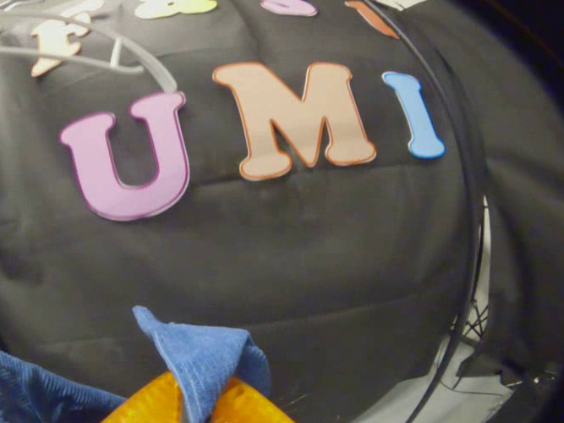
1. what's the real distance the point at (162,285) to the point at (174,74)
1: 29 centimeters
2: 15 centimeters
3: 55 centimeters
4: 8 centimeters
3: 55 centimeters
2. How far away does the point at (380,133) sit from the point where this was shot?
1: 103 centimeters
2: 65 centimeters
2: 65 centimeters
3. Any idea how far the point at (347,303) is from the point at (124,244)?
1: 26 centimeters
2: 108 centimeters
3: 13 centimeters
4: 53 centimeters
4: 53 centimeters
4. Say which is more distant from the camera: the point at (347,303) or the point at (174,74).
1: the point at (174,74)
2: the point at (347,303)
2: the point at (347,303)
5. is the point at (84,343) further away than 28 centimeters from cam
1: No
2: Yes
2: Yes
